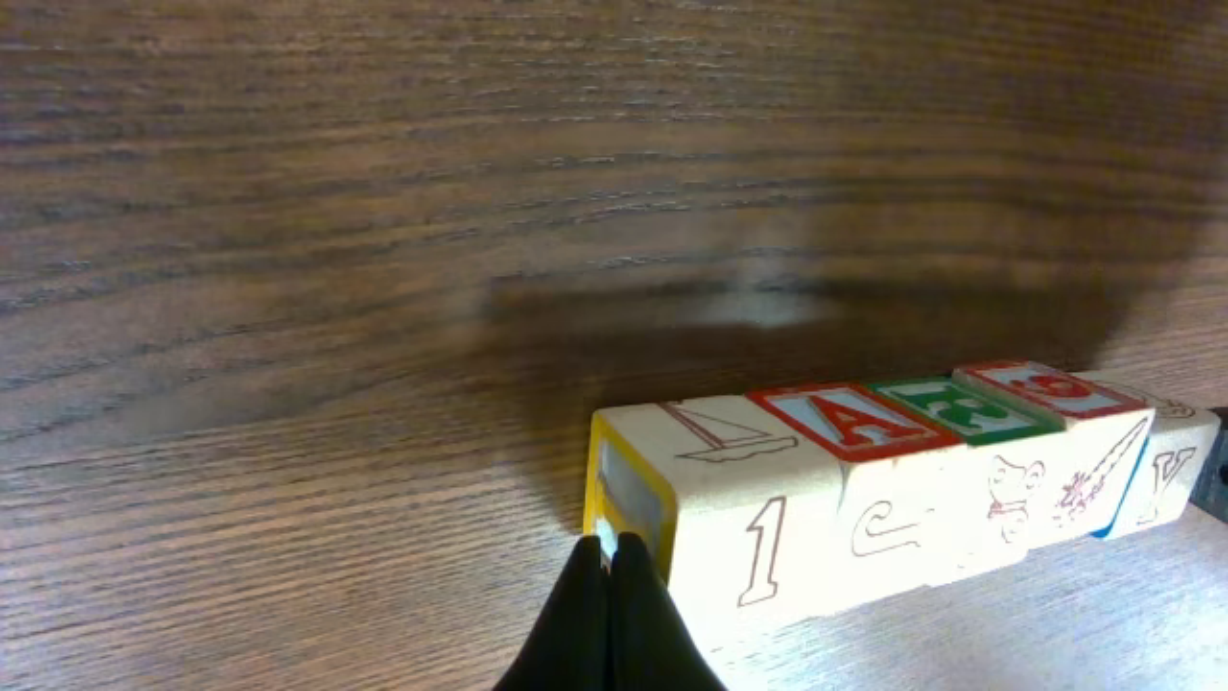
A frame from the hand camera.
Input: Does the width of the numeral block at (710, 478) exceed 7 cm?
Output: No.
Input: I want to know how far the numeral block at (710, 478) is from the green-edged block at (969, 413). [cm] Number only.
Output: 6.4
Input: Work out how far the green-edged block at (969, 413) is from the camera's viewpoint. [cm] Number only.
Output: 12.1
